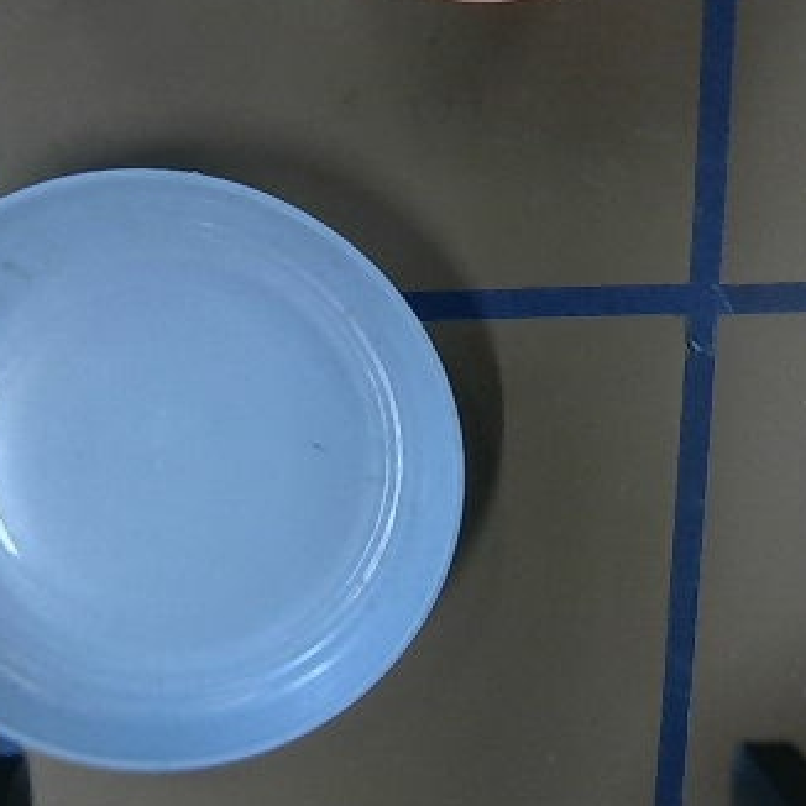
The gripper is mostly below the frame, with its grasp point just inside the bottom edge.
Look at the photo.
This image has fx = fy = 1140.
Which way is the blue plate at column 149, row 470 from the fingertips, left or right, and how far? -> left: 2.4 inches
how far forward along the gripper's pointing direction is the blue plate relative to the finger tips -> 8.9 inches
